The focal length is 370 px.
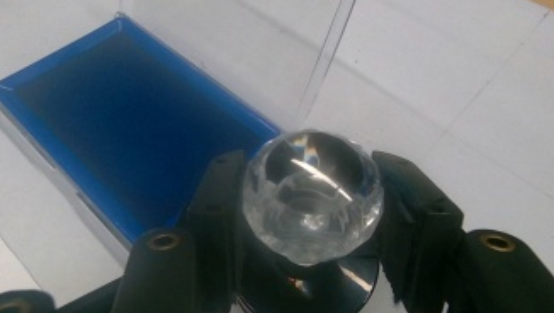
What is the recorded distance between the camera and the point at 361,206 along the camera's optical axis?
85 millimetres

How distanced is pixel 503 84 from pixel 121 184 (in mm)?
221

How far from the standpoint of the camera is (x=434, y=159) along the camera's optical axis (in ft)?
0.627

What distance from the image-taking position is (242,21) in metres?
0.249

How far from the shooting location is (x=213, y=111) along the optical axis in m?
0.185

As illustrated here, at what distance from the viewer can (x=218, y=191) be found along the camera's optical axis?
8.6 cm

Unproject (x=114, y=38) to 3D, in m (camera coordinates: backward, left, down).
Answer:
(-0.214, 0.093, -0.068)

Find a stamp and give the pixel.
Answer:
[311,187]

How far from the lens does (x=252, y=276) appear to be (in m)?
0.110

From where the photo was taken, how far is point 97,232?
16.4 centimetres

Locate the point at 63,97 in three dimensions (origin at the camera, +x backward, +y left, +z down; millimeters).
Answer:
(-189, 109, -30)

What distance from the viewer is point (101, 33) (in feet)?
0.706

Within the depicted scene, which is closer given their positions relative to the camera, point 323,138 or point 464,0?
point 323,138

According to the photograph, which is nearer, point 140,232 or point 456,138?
point 140,232

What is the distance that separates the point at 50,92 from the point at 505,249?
0.679 feet

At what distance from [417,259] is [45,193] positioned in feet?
0.560
